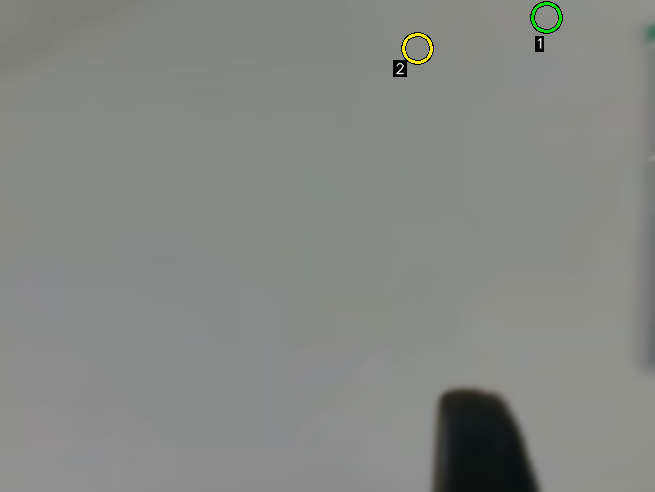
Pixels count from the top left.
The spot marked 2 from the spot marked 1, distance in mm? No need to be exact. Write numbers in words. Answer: Ninety millimetres
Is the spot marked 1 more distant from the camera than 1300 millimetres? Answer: Nope
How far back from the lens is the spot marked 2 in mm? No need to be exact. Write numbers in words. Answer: Seven hundred eleven millimetres
